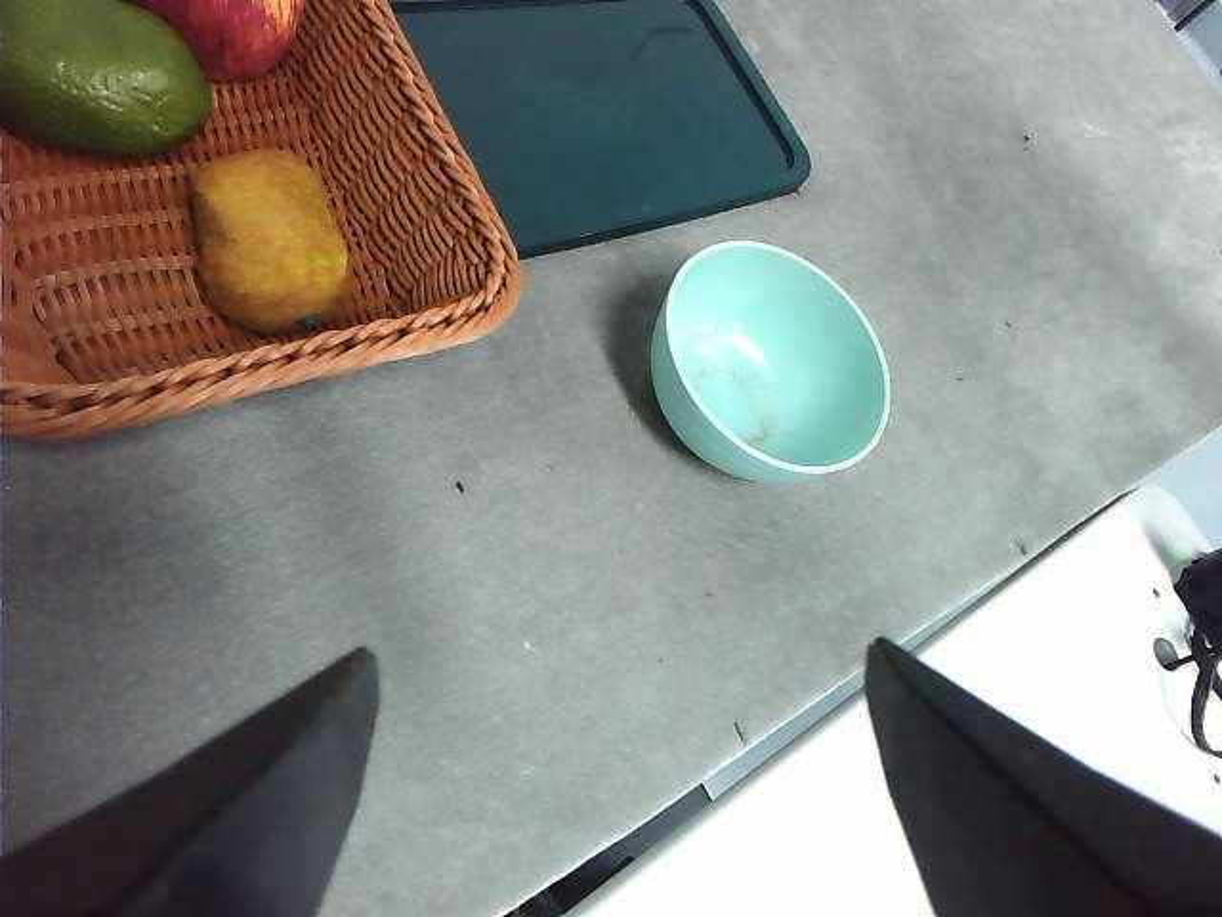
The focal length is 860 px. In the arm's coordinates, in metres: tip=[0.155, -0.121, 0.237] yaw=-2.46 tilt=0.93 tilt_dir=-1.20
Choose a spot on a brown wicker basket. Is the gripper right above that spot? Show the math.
Brown wicker basket: pixel (411, 182)
Going straight down, the gripper lands at: (397, 837)
Gap right in the picture: about -0.032 m
Gap up in the picture: about 0.245 m
Picture right, in the arm's axes = (cos(yaw), sin(yaw)) = (cos(-2.46), sin(-2.46)) = (-0.777, -0.630)
Picture up, in the arm's axes = (-sin(yaw), cos(yaw)) = (0.630, -0.777)
Move = gap right * picture right + gap up * picture up = -0.032 * (-0.777, -0.630) + 0.245 * (0.630, -0.777) = (0.179, -0.170) m
Goal = tip + move = (0.155, -0.121) + (0.179, -0.170) = (0.334, -0.291) m
Distance to move = sqrt(0.179^2 + (-0.170)^2) = 0.247 m
Lined up (within 0.02 m)? 0.247 >= 0.02, so no
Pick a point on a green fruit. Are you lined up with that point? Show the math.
Green fruit: pixel (96, 79)
Going straight down, the gripper lands at: (397, 837)
Gap right in the picture: about -0.146 m
Gap up in the picture: about 0.238 m
Picture right, in the arm's axes = (cos(yaw), sin(yaw)) = (cos(-2.46), sin(-2.46)) = (-0.777, -0.630)
Picture up, in the arm's axes = (-sin(yaw), cos(yaw)) = (0.630, -0.777)
Move = gap right * picture right + gap up * picture up = -0.146 * (-0.777, -0.630) + 0.238 * (0.630, -0.777) = (0.263, -0.093) m
Goal = tip + move = (0.155, -0.121) + (0.263, -0.093) = (0.418, -0.214) m
Distance to move = sqrt(0.263^2 + (-0.093)^2) = 0.279 m
Lined up (within 0.02 m)? 0.279 >= 0.02, so no
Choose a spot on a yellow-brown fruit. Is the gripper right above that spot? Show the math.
Yellow-brown fruit: pixel (270, 237)
Going straight down, the gripper lands at: (397, 837)
Gap right in the picture: about -0.079 m
Gap up in the picture: about 0.197 m
Picture right, in the arm's axes = (cos(yaw), sin(yaw)) = (cos(-2.46), sin(-2.46)) = (-0.777, -0.630)
Picture up, in the arm's axes = (-sin(yaw), cos(yaw)) = (0.630, -0.777)
Move = gap right * picture right + gap up * picture up = -0.079 * (-0.777, -0.630) + 0.197 * (0.630, -0.777) = (0.185, -0.103) m
Goal = tip + move = (0.155, -0.121) + (0.185, -0.103) = (0.340, -0.224) m
Distance to move = sqrt(0.185^2 + (-0.103)^2) = 0.212 m
Lined up (within 0.02 m)? 0.212 >= 0.02, so no
